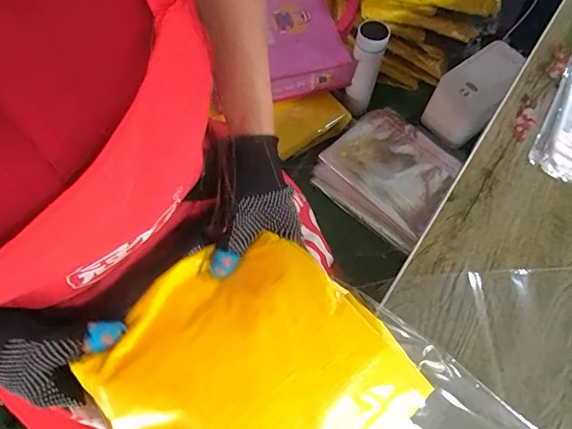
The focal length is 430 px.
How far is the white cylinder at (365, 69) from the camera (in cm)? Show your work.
Endpoints: (377, 20), (351, 113)
True size ≈ 20.7 cm
Apparent size = √((377 − 351)² + (113 − 20)²) = 97 px
Distance = focal length × true size / apparent size = 430 × 20.7 / 97 = 91.8 cm
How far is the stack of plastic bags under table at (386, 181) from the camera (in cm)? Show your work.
Endpoints: (321, 151), (426, 227)
True size ≈ 28.3 cm
Apparent size = √((426 − 321)² + (227 − 151)²) = 130 px
Distance = focal length × true size / apparent size = 430 × 28.3 / 130 = 93.6 cm
